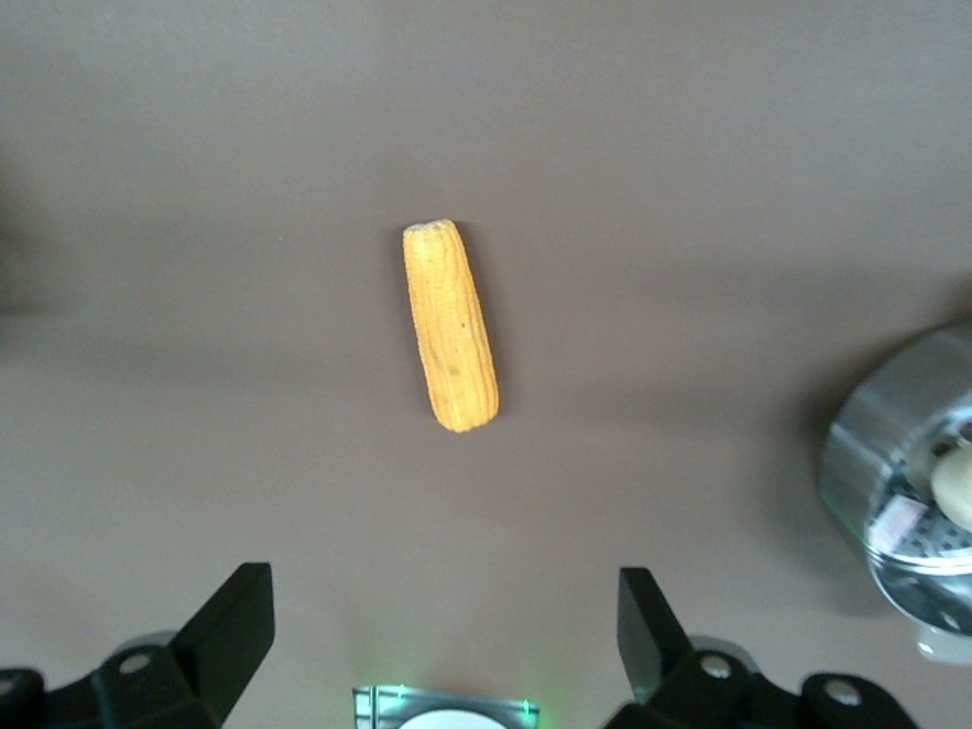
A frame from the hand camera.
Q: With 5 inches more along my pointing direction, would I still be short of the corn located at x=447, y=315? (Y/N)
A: Y
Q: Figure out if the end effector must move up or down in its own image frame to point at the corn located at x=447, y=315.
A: Up, in its own frame.
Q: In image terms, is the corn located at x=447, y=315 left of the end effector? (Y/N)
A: Y
